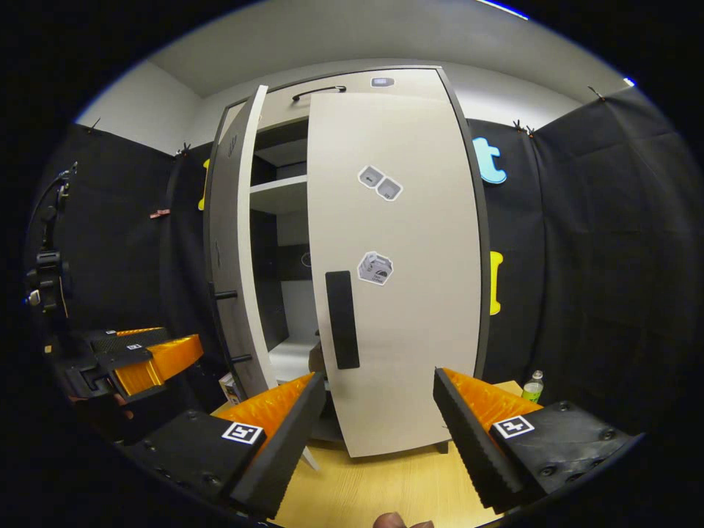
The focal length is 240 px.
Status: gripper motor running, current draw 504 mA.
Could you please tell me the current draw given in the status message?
The current draw given is 504 mA.

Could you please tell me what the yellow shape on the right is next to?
It is on the black curtain next to the right side of the cabinet.

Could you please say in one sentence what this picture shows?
A fisheye view past a gripper's black and orange jaws shows a tall, pale cabinet with its doors partly open.

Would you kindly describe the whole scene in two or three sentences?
A tall cabinet with light-coloured doors and dark edges stands on a light wood-look floor, with shelves visible through the gap between its doors. Black curtains hang on both sides, with blue and yellow shapes on them, and a clear and green bottle is at the lower right. Black gripper parts with orange pads reach in from the bottom and the left.

please estimate depth for the point located at column 228, row 386
In mm, please.
about 498 mm

Estimate how far from the lens the green bottle located at column 532, row 386 is. In mm, please.
about 454 mm

Does point column 265, row 303 appear deeper in the image than point column 383, row 369? Write 1 for yes and 0 for no.
1

